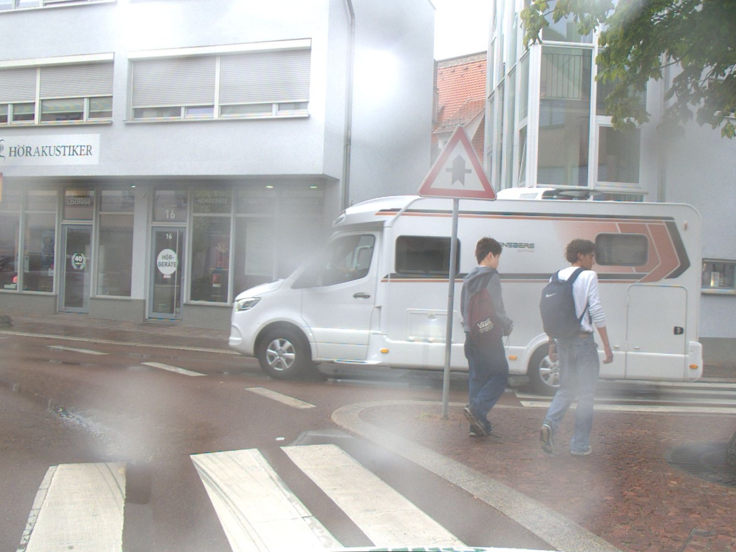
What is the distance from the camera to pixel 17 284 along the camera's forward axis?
19824mm

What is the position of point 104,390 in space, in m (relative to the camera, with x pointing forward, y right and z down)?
(9.16, -3.22, 1.33)

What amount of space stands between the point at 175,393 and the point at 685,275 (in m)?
6.83

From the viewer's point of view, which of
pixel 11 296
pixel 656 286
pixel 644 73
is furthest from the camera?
pixel 11 296

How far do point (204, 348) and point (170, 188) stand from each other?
520cm

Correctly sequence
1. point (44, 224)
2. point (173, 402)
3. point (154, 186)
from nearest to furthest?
point (173, 402), point (154, 186), point (44, 224)

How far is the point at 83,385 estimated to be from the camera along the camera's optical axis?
9564 mm

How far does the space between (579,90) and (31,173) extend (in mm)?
14959

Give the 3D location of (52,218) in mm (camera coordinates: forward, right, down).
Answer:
(23277, -9761, -1701)

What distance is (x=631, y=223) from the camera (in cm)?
1014

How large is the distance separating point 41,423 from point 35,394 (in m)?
1.86

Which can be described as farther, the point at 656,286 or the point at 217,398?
the point at 656,286

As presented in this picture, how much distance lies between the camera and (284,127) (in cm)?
1593

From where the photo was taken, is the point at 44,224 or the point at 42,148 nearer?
the point at 42,148

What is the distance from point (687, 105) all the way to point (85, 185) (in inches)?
592

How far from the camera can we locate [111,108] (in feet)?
58.5

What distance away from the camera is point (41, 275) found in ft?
66.3

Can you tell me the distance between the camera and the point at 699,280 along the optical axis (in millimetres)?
10050

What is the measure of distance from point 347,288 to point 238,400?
2617 millimetres

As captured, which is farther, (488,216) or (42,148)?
(42,148)

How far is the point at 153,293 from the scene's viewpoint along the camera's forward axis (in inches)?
720

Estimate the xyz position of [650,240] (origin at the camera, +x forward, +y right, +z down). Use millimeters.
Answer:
(10182, 3907, -472)

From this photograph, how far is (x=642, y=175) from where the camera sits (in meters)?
16.1
